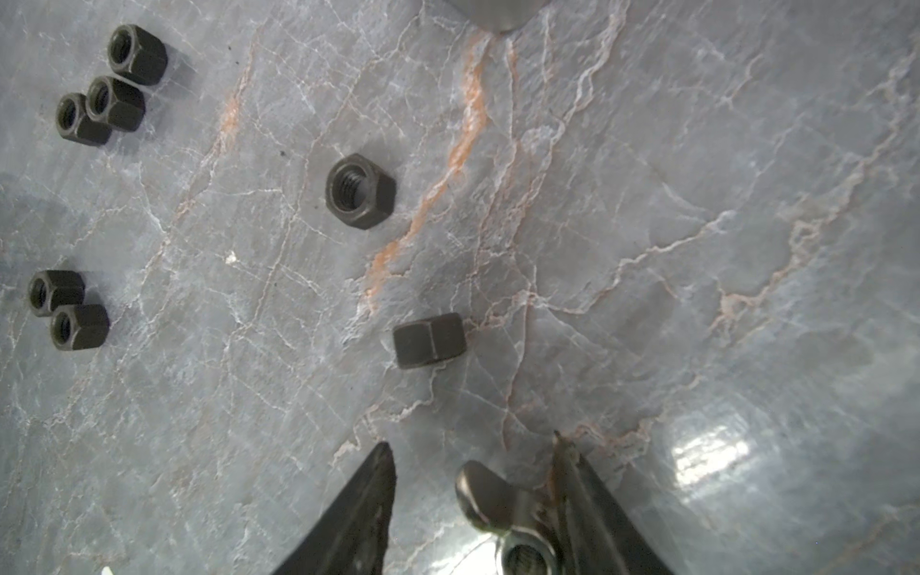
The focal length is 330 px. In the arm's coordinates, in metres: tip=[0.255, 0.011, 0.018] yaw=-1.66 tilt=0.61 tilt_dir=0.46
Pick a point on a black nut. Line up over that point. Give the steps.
Black nut: pixel (135, 51)
Spot straight below the gripper: (480, 444)
Error right in the image ≈ -0.157 m
Error up in the image ≈ 0.148 m
Image right, in the arm's axes = (cos(yaw), sin(yaw)) = (cos(-1.66), sin(-1.66)) = (-0.089, -0.996)
Image up, in the arm's axes = (-sin(yaw), cos(yaw)) = (0.996, -0.089)
Move = error right × image right + error up × image up = -0.157 × (-0.089, -0.996) + 0.148 × (0.996, -0.089) = (0.161, 0.143) m
Goal = tip + move = (0.255, 0.011) + (0.161, 0.143) = (0.416, 0.154) m
Length of the move = √(0.161² + 0.143²) = 0.215 m
Lined up before moving (within 0.02 m)? 0.215 ≥ 0.02, so no
